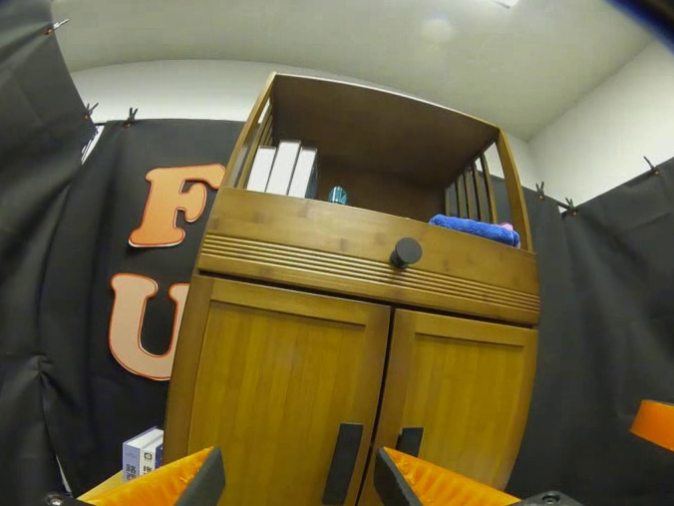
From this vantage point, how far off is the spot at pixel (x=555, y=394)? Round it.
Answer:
Depth: 82 cm.
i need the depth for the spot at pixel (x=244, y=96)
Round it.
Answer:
It's about 180 cm away.
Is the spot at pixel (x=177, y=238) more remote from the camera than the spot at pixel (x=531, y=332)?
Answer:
yes
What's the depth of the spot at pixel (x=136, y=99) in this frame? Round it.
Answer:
Approximately 164 cm.
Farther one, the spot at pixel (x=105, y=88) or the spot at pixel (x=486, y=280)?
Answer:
It would be the spot at pixel (x=105, y=88).
